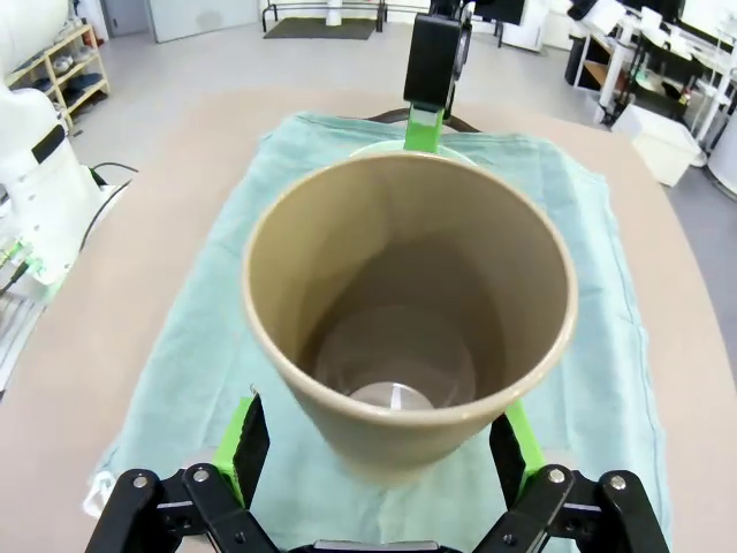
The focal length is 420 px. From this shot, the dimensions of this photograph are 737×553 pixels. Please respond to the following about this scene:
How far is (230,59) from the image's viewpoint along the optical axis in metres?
2.720

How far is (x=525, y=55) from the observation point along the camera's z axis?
9.429 feet

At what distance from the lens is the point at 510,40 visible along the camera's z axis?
2965mm

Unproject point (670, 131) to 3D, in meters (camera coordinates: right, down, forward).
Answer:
(1.571, -0.821, 1.709)

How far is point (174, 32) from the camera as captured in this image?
10.102 feet

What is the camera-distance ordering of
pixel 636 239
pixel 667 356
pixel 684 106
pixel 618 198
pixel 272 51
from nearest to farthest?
pixel 667 356, pixel 636 239, pixel 618 198, pixel 684 106, pixel 272 51

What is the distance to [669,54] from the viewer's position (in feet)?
5.297

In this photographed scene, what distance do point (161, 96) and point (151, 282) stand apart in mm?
2757

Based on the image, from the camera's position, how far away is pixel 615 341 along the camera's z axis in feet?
0.841

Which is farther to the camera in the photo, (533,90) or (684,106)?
(533,90)

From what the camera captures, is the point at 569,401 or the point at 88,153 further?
the point at 88,153

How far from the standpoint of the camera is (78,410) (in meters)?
0.235

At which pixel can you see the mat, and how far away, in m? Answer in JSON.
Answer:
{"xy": [599, 347], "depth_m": 0.254}

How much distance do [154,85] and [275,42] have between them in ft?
3.391

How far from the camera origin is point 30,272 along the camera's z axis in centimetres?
44.7

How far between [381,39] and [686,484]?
134.66 inches

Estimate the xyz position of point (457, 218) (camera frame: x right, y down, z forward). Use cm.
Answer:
(2.4, -2.0, 11.9)

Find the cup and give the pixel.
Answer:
[409,289]

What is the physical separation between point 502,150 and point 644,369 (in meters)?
0.255
